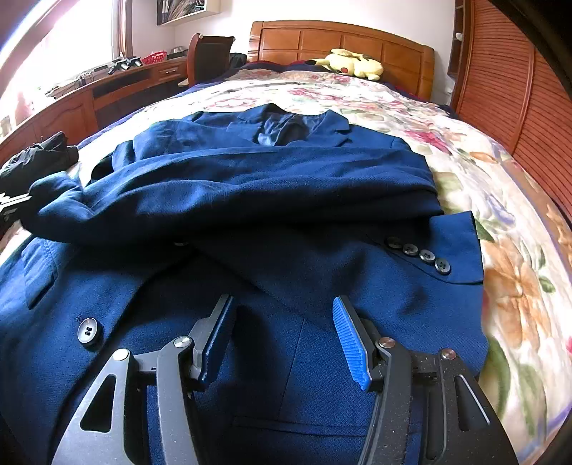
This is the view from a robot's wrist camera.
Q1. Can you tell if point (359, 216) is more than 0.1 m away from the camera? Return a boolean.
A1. True

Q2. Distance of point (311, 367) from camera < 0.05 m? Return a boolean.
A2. False

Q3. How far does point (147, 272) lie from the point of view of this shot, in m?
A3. ~0.123 m.

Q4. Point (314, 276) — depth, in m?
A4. ~0.127 m.

